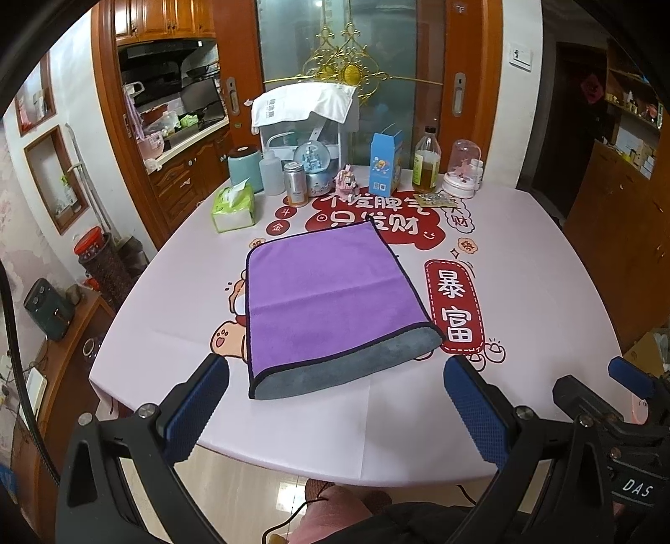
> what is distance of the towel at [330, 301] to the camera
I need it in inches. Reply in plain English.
Seen from the camera, the towel at [330, 301] lies at a depth of 16.9 in.
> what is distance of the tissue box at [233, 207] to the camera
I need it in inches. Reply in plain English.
Seen from the camera, the tissue box at [233, 207] lies at a depth of 22.1 in.
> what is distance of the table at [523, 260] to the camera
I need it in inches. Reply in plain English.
Seen from the camera, the table at [523, 260] lies at a depth of 19.4 in.
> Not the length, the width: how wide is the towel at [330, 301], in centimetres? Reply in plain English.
Edge to edge, the towel at [330, 301] spans 29.6 cm.
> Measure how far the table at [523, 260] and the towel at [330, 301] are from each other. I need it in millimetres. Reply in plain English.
Measured point to point, the table at [523, 260] and the towel at [330, 301] are 470 mm apart.
